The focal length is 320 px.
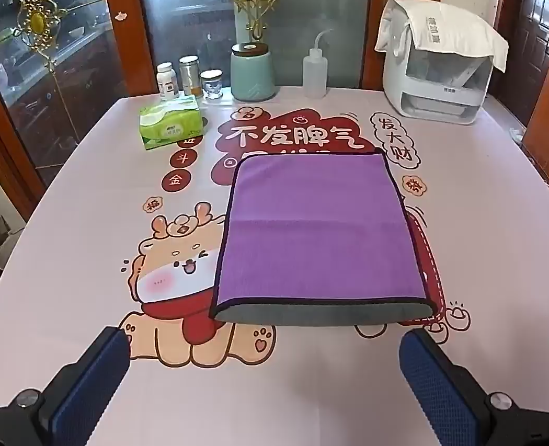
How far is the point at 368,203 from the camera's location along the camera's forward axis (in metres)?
0.516

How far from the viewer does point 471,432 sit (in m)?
0.057

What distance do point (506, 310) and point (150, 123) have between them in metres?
0.718

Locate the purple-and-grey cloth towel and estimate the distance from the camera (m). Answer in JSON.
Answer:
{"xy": [316, 230], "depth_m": 0.477}

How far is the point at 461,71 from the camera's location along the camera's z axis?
24.09 inches

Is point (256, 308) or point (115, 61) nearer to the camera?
point (256, 308)

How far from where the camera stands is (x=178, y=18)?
0.706 metres

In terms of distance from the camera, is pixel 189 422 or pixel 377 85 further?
pixel 377 85

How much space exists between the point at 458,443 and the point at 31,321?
526mm

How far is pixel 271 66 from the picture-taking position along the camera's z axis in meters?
0.726

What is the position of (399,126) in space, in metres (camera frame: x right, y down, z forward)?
(0.294, -0.230, 0.697)

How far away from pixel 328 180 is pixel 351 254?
0.160m

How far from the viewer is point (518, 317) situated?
1.210ft

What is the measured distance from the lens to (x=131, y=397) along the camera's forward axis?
31.2 cm

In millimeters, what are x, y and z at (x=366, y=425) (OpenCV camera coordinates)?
(105, 222, 295)

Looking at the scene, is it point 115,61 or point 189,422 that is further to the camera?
point 115,61

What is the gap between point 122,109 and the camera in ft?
2.587

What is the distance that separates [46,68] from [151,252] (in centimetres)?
86.5

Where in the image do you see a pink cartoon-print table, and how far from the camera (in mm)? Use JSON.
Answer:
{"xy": [65, 251], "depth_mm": 458}
